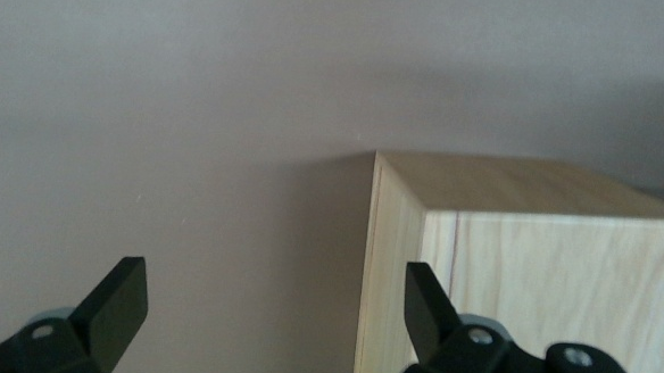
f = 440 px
How far does the hand have to reach forward to get level with the wooden box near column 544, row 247?
A) 2.4 cm
B) 5.0 cm
C) 21.7 cm
D) 10.4 cm
Answer: C
By how much, and which way, is the wooden box off to the side of the gripper?
A) 22.2 cm left
B) 22.2 cm right
Answer: B
